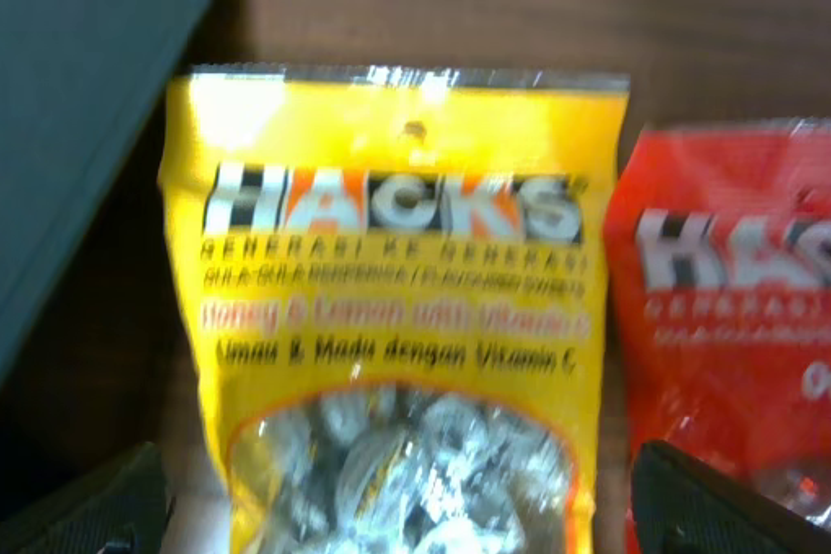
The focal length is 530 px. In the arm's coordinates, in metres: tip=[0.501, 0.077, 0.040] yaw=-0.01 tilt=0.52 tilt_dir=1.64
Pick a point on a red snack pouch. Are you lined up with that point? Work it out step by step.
Red snack pouch: pixel (763, 212)
Where the gripper would land: (394, 458)
Error right in the picture ≈ 0.084 m
Error up in the picture ≈ 0.056 m
Picture right, in the arm's axes = (cos(yaw), sin(yaw)) = (cos(-0.01), sin(-0.01)) = (1.000, -0.010)
Picture up, in the arm's axes = (-sin(yaw), cos(yaw)) = (0.010, 1.000)
Move = error right × picture right + error up × picture up = 0.084 × (1.000, -0.010) + 0.056 × (0.010, 1.000) = (0.085, 0.055) m
New position = tip + move = (0.501, 0.077) + (0.085, 0.055) = (0.586, 0.132) m
Length of the move = √(0.085² + 0.055²) = 0.101 m
Lined up (within 0.02 m)? 0.101 ≥ 0.02, so no
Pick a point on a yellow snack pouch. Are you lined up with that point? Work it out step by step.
Yellow snack pouch: pixel (386, 193)
Where the gripper would land: (394, 458)
Error right in the picture ≈ -0.003 m
Error up in the picture ≈ 0.060 m
Picture right, in the arm's axes = (cos(yaw), sin(yaw)) = (cos(-0.01), sin(-0.01)) = (1.000, -0.010)
Picture up, in the arm's axes = (-sin(yaw), cos(yaw)) = (0.010, 1.000)
Move = error right × picture right + error up × picture up = -0.003 × (1.000, -0.010) + 0.060 × (0.010, 1.000) = (-0.002, 0.060) m
New position = tip + move = (0.501, 0.077) + (-0.002, 0.060) = (0.499, 0.137) m
Length of the move = √((-0.002)² + 0.060²) = 0.060 m
Lined up (within 0.02 m)? 0.060 ≥ 0.02, so no
